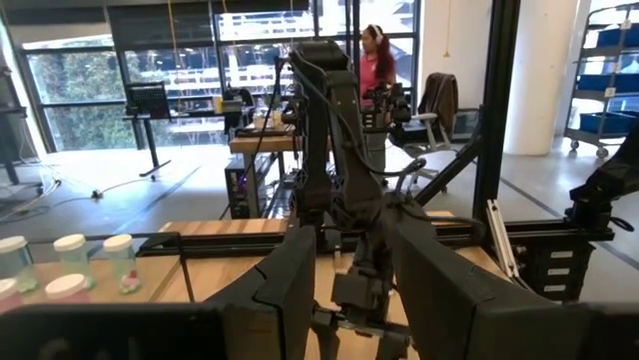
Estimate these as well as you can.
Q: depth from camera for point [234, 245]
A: Depth: 0.72 m.
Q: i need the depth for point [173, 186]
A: Its depth is about 3.57 m.
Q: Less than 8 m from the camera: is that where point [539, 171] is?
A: yes
